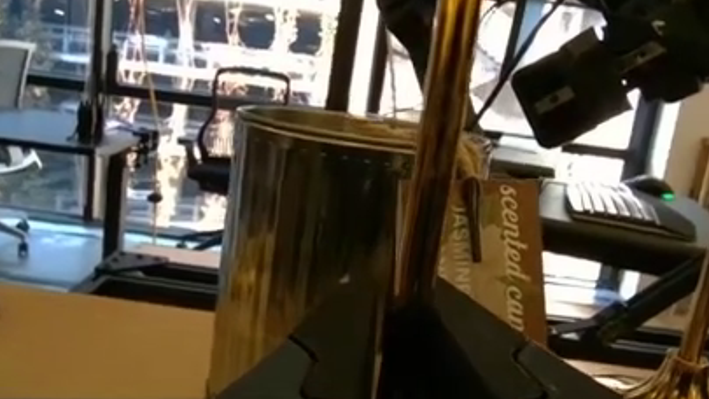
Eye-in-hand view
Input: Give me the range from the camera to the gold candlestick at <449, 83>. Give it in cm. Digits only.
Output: 7.6
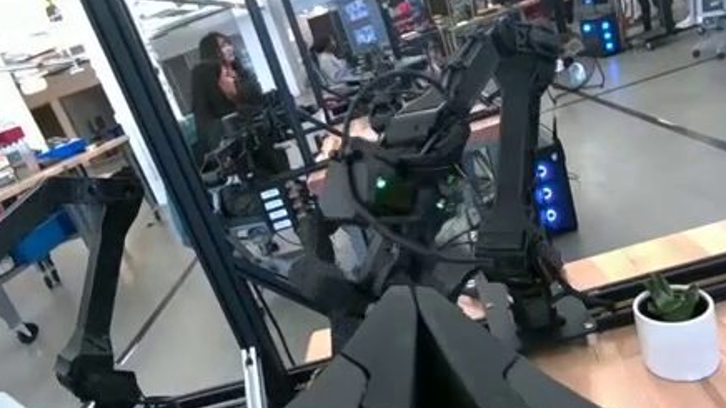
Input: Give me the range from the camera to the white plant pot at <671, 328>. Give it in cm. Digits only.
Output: 53.2
